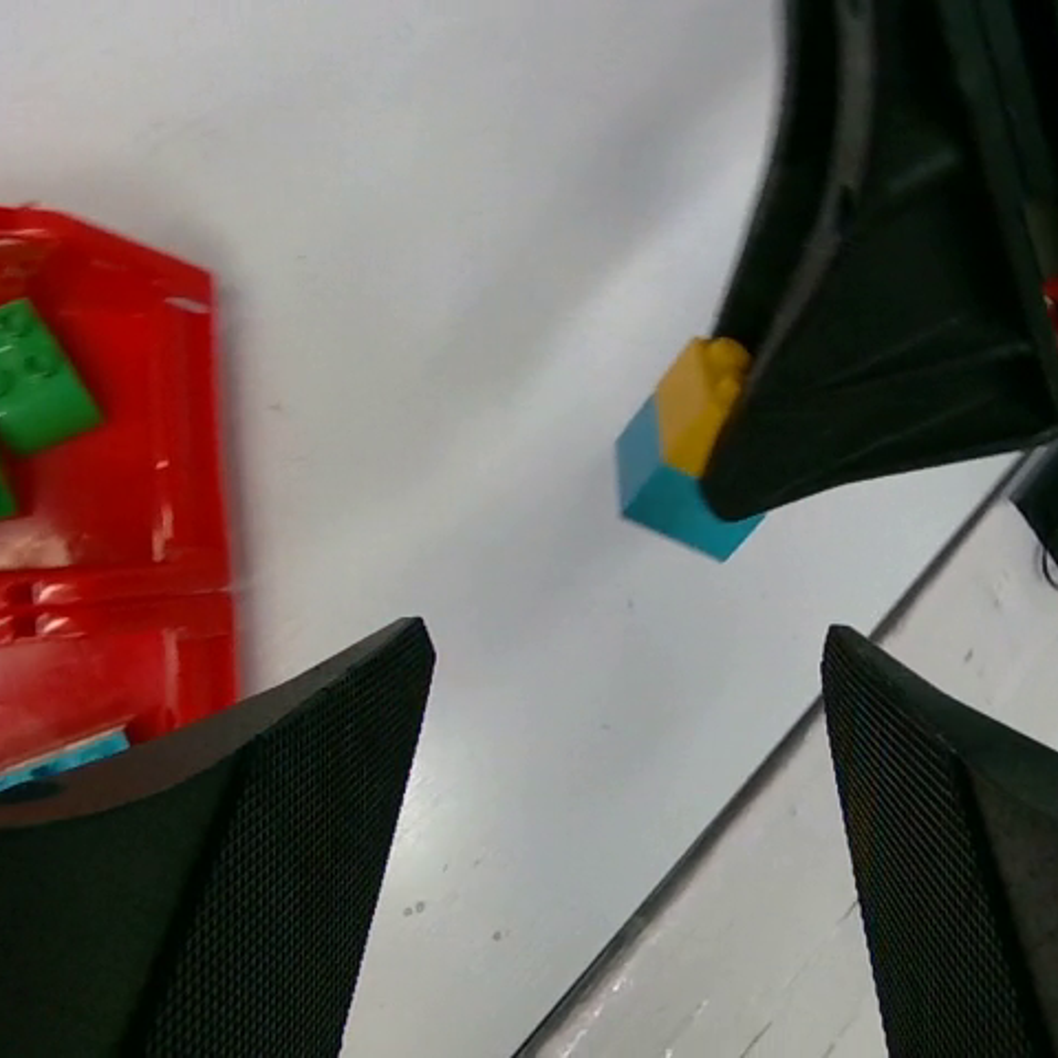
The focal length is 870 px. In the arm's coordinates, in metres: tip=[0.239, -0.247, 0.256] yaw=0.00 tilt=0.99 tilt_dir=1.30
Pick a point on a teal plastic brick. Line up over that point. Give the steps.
Teal plastic brick: pixel (662, 497)
Spot straight below the gripper: (430, 603)
Error right in the image ≈ 0.026 m
Error up in the image ≈ 0.030 m
Image right, in the arm's axes = (cos(yaw), sin(yaw)) = (cos(0.00), sin(0.00)) = (1.000, 0.000)
Image up, in the arm's axes = (-sin(yaw), cos(yaw)) = (0.000, 1.000)
Move = error right × image right + error up × image up = 0.026 × (1.000, 0.000) + 0.030 × (0.000, 1.000) = (0.026, 0.030) m
Target = tip + move = (0.239, -0.247) + (0.026, 0.030) = (0.265, -0.217) m
Distance to move = √(0.026² + 0.030²) = 0.040 m
Lined up already (within 0.02 m)? 0.040 ≥ 0.02, so no
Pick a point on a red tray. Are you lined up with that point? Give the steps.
Red tray: pixel (93, 605)
Spot straight below the gripper: (430, 603)
Error right in the image ≈ -0.113 m
Error up in the image ≈ 0.001 m
Image right, in the arm's axes = (cos(yaw), sin(yaw)) = (cos(0.00), sin(0.00)) = (1.000, 0.000)
Image up, in the arm's axes = (-sin(yaw), cos(yaw)) = (0.000, 1.000)
Move = error right × image right + error up × image up = -0.113 × (1.000, 0.000) + 0.001 × (0.000, 1.000) = (-0.113, 0.001) m
Target = tip + move = (0.239, -0.247) + (-0.113, 0.001) = (0.126, -0.246) m
Distance to move = √((-0.113)² + 0.001²) = 0.113 m
Lined up (within 0.02 m)? 0.113 ≥ 0.02, so no
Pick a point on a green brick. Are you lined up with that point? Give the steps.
Green brick: pixel (20, 380)
Spot straight below the gripper: (430, 603)
Error right in the image ≈ -0.148 m
Error up in the image ≈ 0.079 m
Image right, in the arm's axes = (cos(yaw), sin(yaw)) = (cos(0.00), sin(0.00)) = (1.000, 0.000)
Image up, in the arm's axes = (-sin(yaw), cos(yaw)) = (0.000, 1.000)
Move = error right × image right + error up × image up = -0.148 × (1.000, 0.000) + 0.079 × (0.000, 1.000) = (-0.148, 0.079) m
Target = tip + move = (0.239, -0.247) + (-0.148, 0.079) = (0.091, -0.168) m
Distance to move = √((-0.148)² + 0.079²) = 0.168 m
Lined up (within 0.02 m)? 0.168 ≥ 0.02, so no
